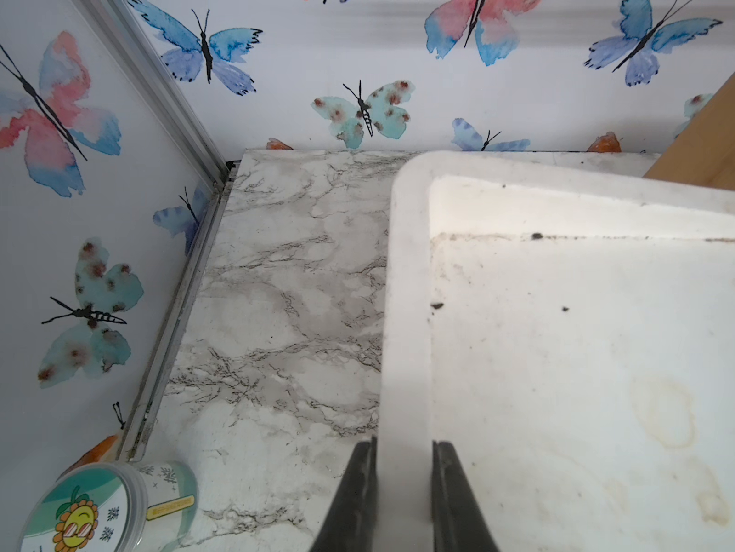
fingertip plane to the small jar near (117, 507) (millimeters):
75
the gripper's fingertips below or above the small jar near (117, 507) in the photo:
above
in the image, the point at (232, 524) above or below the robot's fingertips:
below
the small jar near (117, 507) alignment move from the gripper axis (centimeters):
21.5 to the left, 16.5 down
